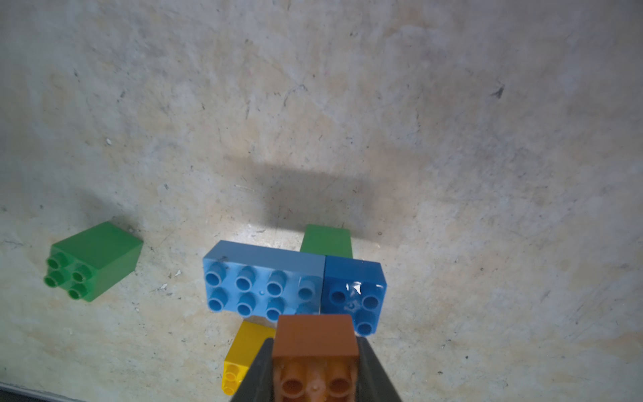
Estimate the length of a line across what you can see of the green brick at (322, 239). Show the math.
True size ≈ 3.3 cm
Opposite edges: (303, 237), (351, 244)
Size in the image = √((351 − 303)² + (244 − 237)²) = 49 px
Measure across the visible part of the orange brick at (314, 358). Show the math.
True size ≈ 3.0 cm
Opposite edges: (272, 358), (358, 358)
Size in the image = 358 − 272 = 86 px
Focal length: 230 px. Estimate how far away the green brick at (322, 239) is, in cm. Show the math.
Distance = focal length × true size ÷ size in the image = 230 × 3.3 ÷ 49 = 15.5 cm
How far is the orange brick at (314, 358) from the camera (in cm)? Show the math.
Distance = focal length × true size ÷ size in the image = 230 × 3.0 ÷ 86 = 8.0 cm
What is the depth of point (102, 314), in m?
0.225
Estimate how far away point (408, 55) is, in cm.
12.9
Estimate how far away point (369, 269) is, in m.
0.124
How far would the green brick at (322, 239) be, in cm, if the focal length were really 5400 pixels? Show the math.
Distance = focal length × true size ÷ size in the image = 5400 × 3.3 ÷ 49 = 363.7 cm
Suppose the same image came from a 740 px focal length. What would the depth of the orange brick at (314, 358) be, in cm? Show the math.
Distance = focal length × true size ÷ size in the image = 740 × 3.0 ÷ 86 = 25.8 cm
